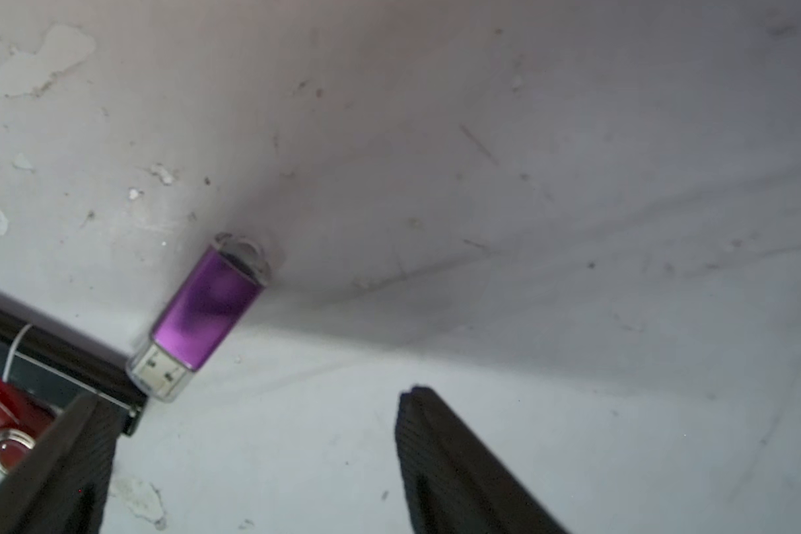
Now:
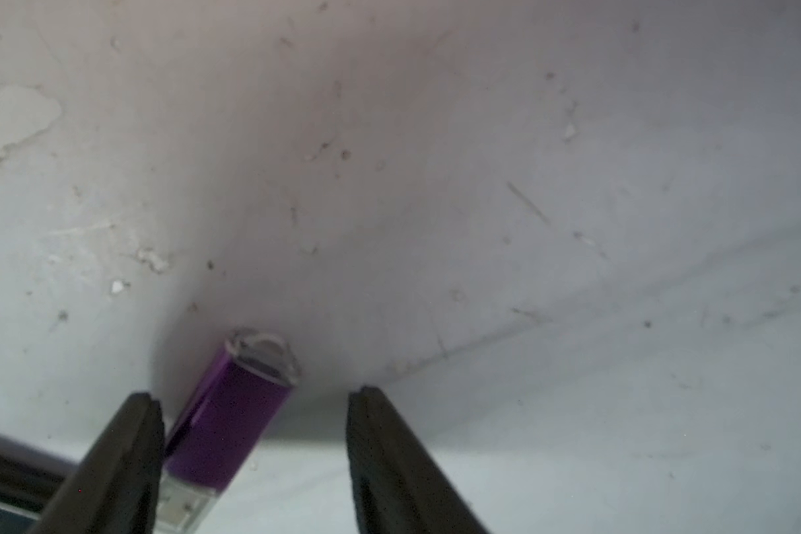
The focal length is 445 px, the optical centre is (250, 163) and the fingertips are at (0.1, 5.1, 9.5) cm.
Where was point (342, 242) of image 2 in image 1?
[316, 169]
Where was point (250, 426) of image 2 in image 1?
[226, 313]
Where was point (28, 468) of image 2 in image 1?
[58, 339]
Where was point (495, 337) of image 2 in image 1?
[449, 264]
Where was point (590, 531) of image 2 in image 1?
[539, 455]
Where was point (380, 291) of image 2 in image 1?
[346, 214]
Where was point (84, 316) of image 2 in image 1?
[107, 217]
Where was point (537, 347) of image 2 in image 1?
[487, 277]
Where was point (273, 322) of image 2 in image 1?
[254, 233]
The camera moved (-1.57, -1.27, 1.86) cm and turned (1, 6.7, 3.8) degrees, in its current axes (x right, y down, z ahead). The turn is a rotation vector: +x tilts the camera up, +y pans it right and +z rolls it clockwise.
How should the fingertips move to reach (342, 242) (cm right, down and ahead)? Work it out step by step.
In image 1: (316, 169)
Lens distortion: small
Without the rotation = (316, 169) rotated by (-1, -6.7, -3.8) degrees = (264, 174)
Shift in x = 264 − 342 = -78 px
Pixels from centre = 264 − 250 = 14 px
Depth = (focal length × move right − pixels from centre × move ahead) / shift = (445 × (-1.57) − 14 × 1.86) / (-78) = (-698.65 − 26.04) / (-78) = -724.69 / (-78) = 9.3 cm
Right of the camera ≈ 1.9 cm
Down from the camera ≈ 1.5 cm
From the fingertips = (right, down, depth) − fingertips = (1.9, 1.5, 9.3) − (0.1, 5.1, 9.5) = (1.8, -3.6, -0.2) cm
If I closed now, would that point be between the fingertips? no
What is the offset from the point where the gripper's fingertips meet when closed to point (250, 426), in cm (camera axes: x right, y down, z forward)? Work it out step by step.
In image 1: (226, 313)
Lens distortion: small
Without the rotation = (226, 313) rotated by (-1, -6.7, -3.8) degrees = (183, 327)
Shift in y = 327 − 426 = -99 px
Pixels from centre = 327 − 163 = 164 px
Depth = (focal length × move down − pixels from centre × move ahead) / shift = (445 × (-1.27) − 164 × 1.86) / (-99) = (-565.15 − 305.04) / (-99) = -870.19 / (-99) = 8.8 cm
Right of the camera ≈ 0.0 cm
Down from the camera ≈ 4.9 cm
From the fingertips = (right, down, depth) − fingertips = (0.0, 4.9, 8.8) − (0.1, 5.1, 9.5) = (-0.1, -0.2, -0.7) cm
If I closed now, would that point be between the fingertips? yes
